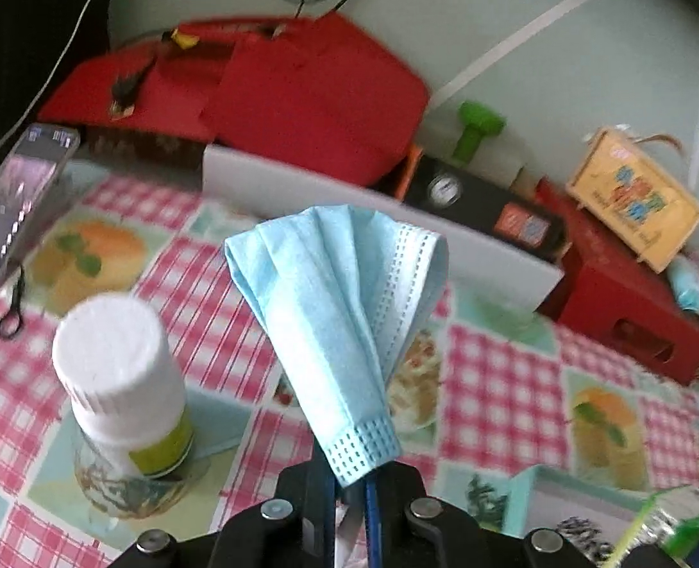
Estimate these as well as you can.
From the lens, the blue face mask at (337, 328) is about 10.3 cm away.
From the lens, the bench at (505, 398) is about 28.7 cm away.
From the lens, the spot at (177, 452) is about 17.6 cm away.
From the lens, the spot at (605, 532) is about 21.3 cm away.
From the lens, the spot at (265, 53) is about 34.5 cm away.
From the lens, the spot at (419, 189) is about 37.0 cm away.
